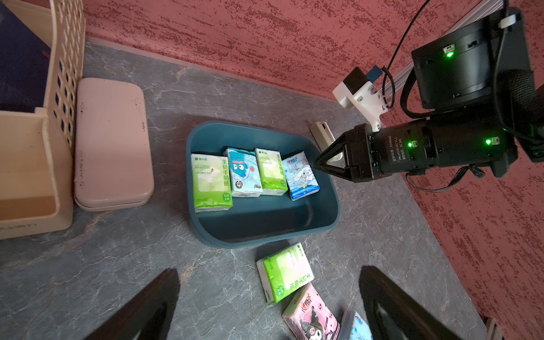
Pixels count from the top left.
Input: From the image, estimate how long the slim pink case at x=112, y=140 really is. Report lengths in cm. Reply in plain English.
Output: The maximum extent of the slim pink case at x=112, y=140 is roughly 16.4 centimeters.
Input: Need depth of the end light blue packet at x=300, y=175 from the camera. Report lengths in cm. Reply in plain English.
Output: From the viewpoint of this photo, the end light blue packet at x=300, y=175 is 35.2 centimeters away.
Input: What's the distance between the slim pink case at x=112, y=140 and the end light blue packet at x=300, y=175 (cm)? Reply in plain English.
Output: The real-world distance between the slim pink case at x=112, y=140 and the end light blue packet at x=300, y=175 is approximately 27.6 centimeters.
